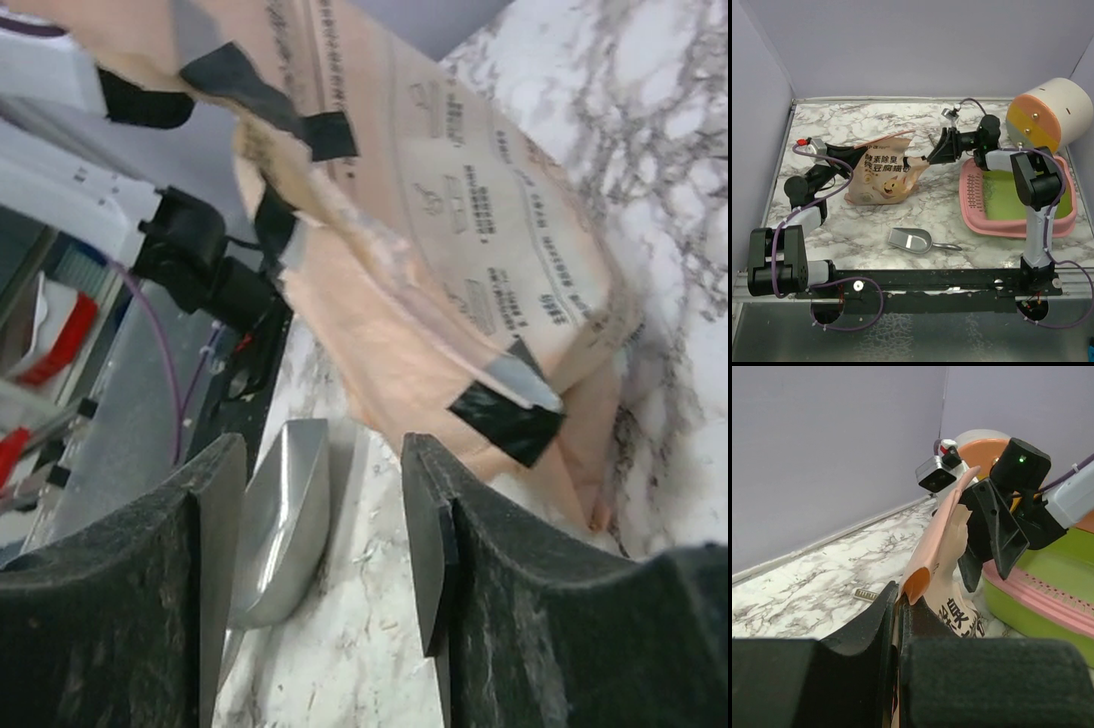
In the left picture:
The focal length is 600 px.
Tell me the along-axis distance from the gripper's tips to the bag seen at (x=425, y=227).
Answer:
About 9.0 centimeters.
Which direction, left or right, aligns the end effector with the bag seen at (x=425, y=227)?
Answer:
Right.
